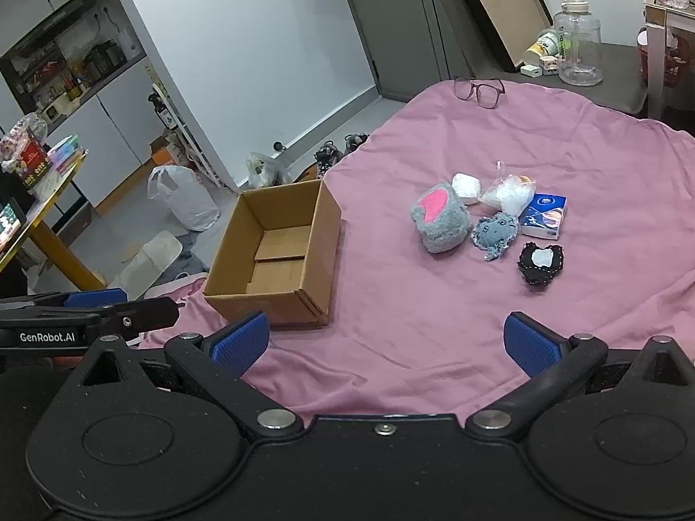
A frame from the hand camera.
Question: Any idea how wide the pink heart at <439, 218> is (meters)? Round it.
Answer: Probably around 0.07 m.

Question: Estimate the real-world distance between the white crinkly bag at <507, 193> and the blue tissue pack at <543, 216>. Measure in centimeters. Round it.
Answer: Roughly 6 cm in a straight line.

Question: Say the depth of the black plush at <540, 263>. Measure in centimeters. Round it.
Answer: That's 42 cm.

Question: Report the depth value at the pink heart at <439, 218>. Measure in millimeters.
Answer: I'd say 472 mm.

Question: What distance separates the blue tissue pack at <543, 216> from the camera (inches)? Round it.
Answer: It's roughly 18 in from the lens.

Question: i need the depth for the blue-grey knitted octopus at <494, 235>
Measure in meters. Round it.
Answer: Depth: 0.48 m.

